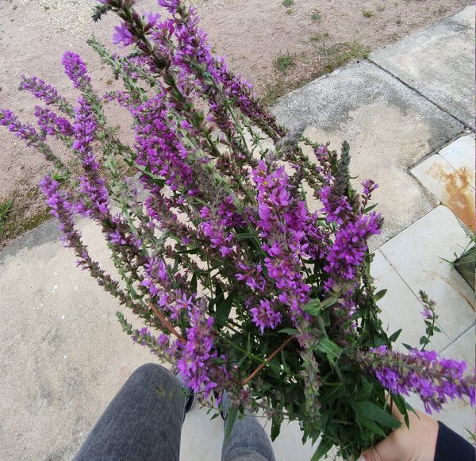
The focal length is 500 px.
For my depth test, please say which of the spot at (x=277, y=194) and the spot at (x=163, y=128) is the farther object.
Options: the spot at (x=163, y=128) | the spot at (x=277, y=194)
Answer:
the spot at (x=163, y=128)
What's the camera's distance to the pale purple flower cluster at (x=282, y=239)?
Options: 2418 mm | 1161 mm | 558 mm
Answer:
558 mm
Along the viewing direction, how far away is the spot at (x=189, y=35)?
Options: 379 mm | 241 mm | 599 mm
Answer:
599 mm
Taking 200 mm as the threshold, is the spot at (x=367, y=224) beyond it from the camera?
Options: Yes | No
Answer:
Yes
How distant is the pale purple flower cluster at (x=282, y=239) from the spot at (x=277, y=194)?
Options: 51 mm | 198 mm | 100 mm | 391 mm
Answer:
51 mm
